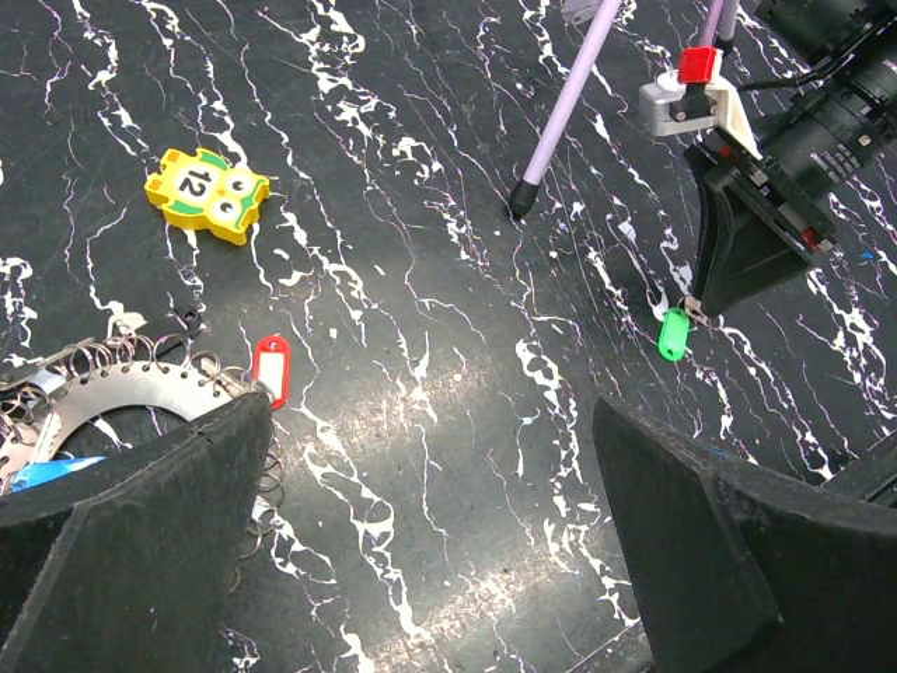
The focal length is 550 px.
The TCP must translate sideways to align with the green key, by 19 cm right.
The forward offset of the green key from the gripper's fingertips along the approach axis is 21 cm.
